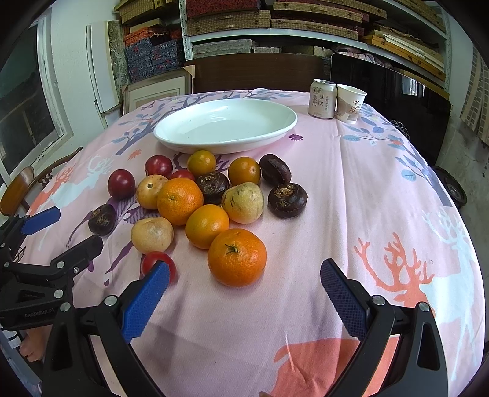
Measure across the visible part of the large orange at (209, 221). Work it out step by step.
Physical span ≈ 4.1 cm
Edge pixels: (190, 241), (222, 208)
Span in pixels = sqrt((222 - 190)^2 + (241 - 208)^2) = 46 px
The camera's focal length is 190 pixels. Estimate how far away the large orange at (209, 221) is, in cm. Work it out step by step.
Depth = focal length * physical span / span in pixels = 190 * 4.1 / 46 = 16.9 cm
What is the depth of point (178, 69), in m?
0.964
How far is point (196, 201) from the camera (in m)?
0.173
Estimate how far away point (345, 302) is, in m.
0.074
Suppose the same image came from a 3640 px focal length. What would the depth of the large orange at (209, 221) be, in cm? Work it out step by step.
Depth = focal length * physical span / span in pixels = 3640 * 4.1 / 46 = 324.4 cm
